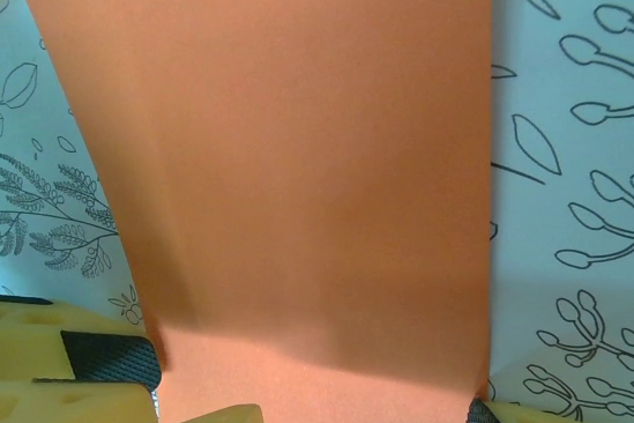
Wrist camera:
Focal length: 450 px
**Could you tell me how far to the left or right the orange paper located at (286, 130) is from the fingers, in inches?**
Roughly 0.6 inches left for the orange paper located at (286, 130).

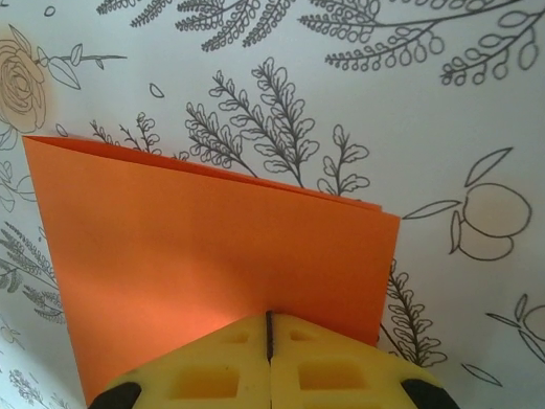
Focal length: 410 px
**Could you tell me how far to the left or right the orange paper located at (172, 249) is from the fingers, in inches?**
Roughly 0.9 inches left for the orange paper located at (172, 249).

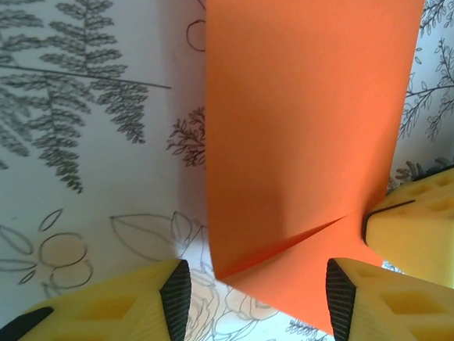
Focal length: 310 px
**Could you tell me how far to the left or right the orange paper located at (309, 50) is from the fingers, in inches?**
Roughly 0.6 inches right for the orange paper located at (309, 50).

